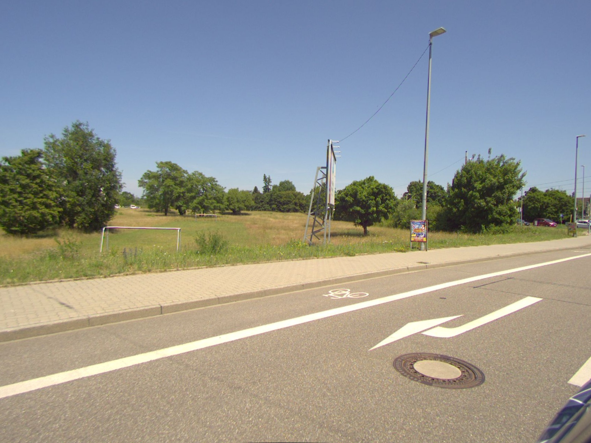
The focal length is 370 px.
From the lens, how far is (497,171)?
49836mm

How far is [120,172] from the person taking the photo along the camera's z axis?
4710cm

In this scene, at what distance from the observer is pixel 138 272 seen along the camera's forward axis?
25.6ft

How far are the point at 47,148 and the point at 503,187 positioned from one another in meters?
56.7

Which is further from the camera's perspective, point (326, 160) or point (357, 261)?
point (326, 160)

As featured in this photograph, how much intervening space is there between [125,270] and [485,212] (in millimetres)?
50643

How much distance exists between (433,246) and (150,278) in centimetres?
1278

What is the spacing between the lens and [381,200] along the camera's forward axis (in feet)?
138

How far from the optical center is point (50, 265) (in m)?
7.41

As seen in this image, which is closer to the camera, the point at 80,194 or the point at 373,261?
the point at 373,261

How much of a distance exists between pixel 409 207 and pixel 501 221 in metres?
22.7

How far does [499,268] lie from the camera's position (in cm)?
1120

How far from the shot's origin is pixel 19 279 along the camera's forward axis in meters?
6.53

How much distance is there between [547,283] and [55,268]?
10.8 m

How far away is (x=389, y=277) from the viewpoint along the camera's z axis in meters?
9.02

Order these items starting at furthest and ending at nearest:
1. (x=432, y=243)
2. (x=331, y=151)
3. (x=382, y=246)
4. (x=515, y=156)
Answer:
(x=515, y=156) > (x=331, y=151) > (x=432, y=243) > (x=382, y=246)

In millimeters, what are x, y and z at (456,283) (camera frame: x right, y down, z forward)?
(3641, 1341, 8380)

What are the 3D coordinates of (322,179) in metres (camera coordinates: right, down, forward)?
(2.21, -3.30, 30.17)

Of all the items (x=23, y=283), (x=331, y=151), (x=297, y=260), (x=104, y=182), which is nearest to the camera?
(x=23, y=283)

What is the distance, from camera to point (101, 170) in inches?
1851

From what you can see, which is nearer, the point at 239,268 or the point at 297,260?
the point at 239,268

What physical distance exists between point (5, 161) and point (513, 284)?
41807mm

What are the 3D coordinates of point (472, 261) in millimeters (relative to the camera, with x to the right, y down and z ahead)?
(6102, 1345, 12800)
